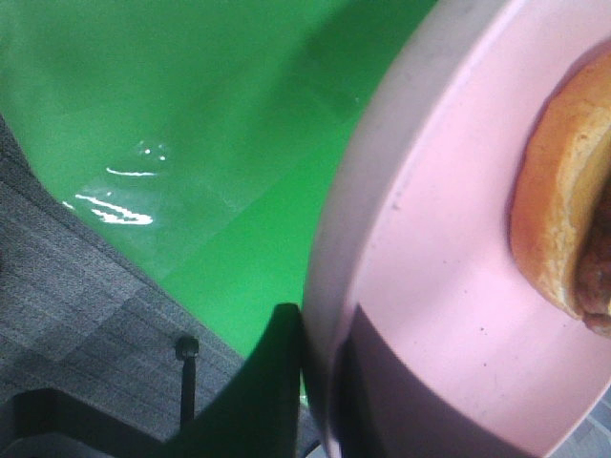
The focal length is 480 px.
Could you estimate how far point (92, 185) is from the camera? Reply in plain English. Point (92, 185) lies at roughly 19.7 centimeters from the camera.
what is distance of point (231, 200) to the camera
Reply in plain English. Point (231, 200) lies at roughly 22.7 centimeters from the camera.
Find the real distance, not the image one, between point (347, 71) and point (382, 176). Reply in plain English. Point (347, 71) and point (382, 176) are 15.2 centimeters apart.
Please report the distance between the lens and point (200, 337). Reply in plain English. The distance between the lens and point (200, 337) is 129.2 centimeters.
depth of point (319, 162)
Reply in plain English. Along the camera's viewing axis, point (319, 162) is 24.0 centimeters out.
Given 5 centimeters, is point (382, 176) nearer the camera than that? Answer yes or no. no
